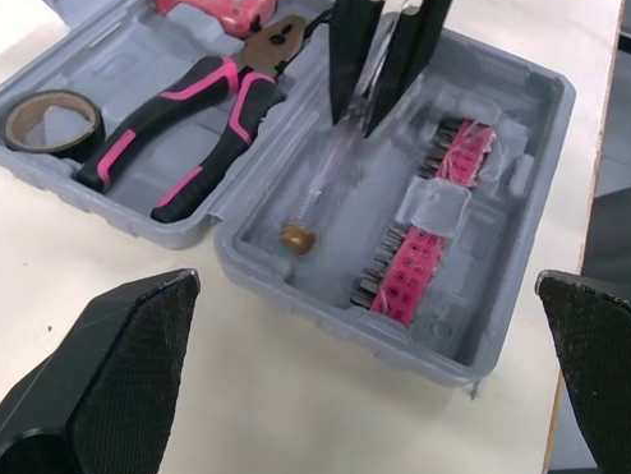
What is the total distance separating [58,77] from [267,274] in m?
0.16

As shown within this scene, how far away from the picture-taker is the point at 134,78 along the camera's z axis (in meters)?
0.26

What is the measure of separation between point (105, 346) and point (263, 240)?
14.8 cm

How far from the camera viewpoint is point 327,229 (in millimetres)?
224

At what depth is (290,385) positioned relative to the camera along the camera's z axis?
0.19 meters

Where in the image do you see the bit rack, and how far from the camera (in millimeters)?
[427,214], 223 millimeters

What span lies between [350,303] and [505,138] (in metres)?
0.13

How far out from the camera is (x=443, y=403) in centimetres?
19.3

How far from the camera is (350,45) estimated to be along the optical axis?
0.628 ft

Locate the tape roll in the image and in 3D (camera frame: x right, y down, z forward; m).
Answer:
[54,124], at (-0.122, -0.053, 0.237)

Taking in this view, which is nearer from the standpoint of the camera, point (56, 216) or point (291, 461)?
point (291, 461)

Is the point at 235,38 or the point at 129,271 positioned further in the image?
the point at 235,38

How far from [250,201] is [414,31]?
3.66 inches

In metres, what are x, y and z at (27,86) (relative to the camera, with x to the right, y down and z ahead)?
(-0.137, -0.072, 0.241)

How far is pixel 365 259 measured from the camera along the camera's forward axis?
219mm

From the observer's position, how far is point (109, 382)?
0.06m

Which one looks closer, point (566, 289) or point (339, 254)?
point (566, 289)

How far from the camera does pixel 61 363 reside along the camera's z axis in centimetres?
6.4

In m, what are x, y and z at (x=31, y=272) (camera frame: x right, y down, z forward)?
(-0.117, 0.015, 0.207)
